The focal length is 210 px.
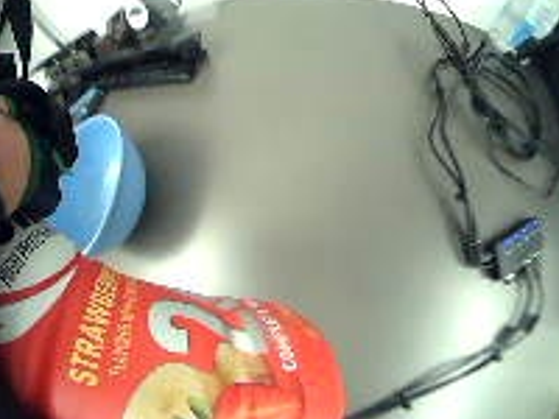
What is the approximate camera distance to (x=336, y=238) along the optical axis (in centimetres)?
18.0

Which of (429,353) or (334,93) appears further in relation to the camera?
(334,93)

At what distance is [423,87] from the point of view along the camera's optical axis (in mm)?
188

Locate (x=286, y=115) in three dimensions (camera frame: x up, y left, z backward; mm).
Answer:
(99, -7, -209)

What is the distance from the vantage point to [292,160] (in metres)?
0.199

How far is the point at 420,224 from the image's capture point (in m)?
0.168

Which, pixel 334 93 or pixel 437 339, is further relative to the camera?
pixel 334 93

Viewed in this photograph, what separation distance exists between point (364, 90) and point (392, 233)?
0.154m

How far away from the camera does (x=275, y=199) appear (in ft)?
0.640

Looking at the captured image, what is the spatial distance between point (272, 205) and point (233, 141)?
82 millimetres

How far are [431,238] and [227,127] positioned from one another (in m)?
0.234

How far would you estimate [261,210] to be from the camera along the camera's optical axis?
7.65 inches

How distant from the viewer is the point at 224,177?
0.677 feet

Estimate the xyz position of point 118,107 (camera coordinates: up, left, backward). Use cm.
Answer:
(15.5, 25.4, -25.6)

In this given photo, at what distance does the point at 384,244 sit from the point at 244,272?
126 millimetres

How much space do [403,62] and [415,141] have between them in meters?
0.115

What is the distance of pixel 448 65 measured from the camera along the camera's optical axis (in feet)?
0.613

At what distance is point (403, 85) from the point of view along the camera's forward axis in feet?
0.630

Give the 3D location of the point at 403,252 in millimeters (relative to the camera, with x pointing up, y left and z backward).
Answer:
(-40, -109, -167)

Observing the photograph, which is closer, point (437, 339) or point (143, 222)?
point (437, 339)

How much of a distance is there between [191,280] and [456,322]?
25.8cm
